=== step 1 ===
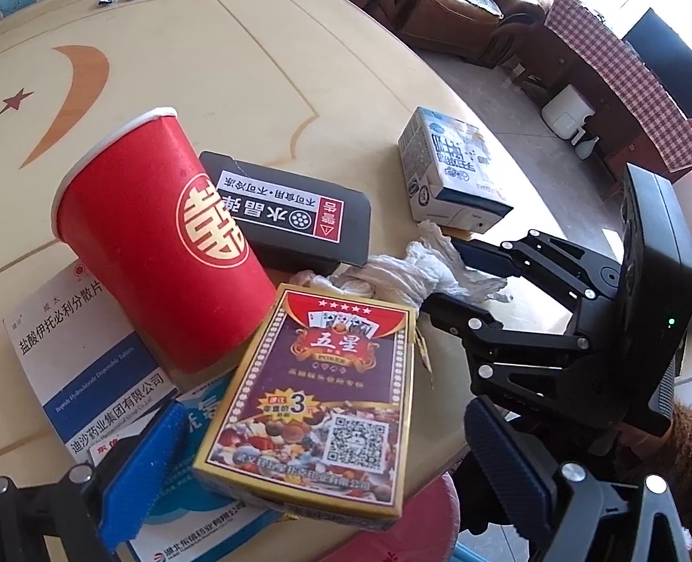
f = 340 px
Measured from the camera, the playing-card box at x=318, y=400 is 10.2 centimetres away.
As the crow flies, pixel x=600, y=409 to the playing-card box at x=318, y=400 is 12.3 centimetres.
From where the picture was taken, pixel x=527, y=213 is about 30.3 centimetres away.
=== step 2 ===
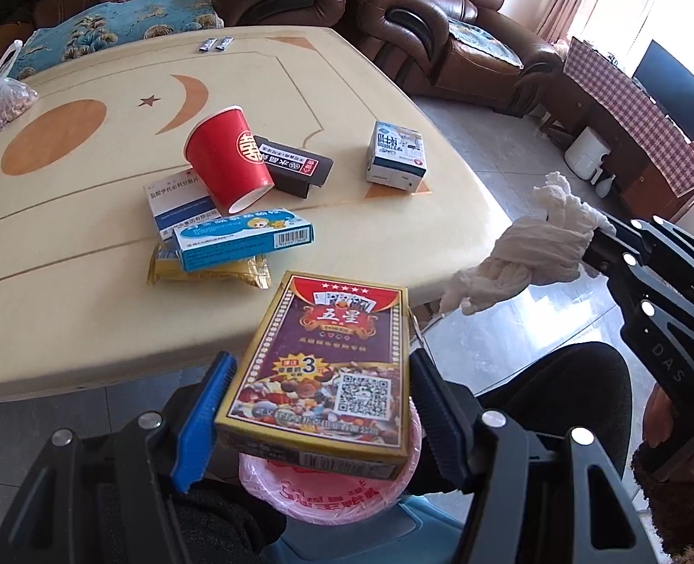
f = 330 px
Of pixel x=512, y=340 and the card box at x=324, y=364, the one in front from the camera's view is the card box at x=324, y=364.
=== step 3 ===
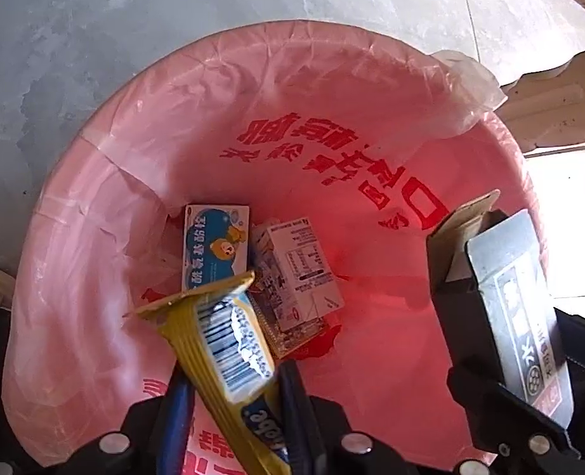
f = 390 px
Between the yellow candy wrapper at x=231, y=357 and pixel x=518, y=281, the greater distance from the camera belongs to pixel x=518, y=281.
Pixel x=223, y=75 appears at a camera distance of 14.1 centimetres.
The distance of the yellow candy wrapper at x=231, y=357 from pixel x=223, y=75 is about 10.4 centimetres.
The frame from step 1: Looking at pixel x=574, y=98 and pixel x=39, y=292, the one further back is pixel x=574, y=98.
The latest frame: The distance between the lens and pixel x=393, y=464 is 6.9 centimetres.
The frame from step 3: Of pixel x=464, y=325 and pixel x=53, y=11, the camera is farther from pixel x=53, y=11.
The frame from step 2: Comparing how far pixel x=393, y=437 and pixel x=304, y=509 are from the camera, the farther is pixel x=304, y=509.
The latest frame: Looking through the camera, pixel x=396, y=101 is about 18.0 centimetres away.
